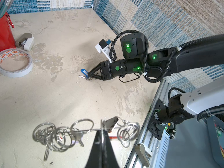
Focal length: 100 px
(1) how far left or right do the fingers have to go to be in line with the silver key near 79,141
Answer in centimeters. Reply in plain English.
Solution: About 6.4 centimetres left.
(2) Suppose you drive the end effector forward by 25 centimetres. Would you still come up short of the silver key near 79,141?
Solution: No.
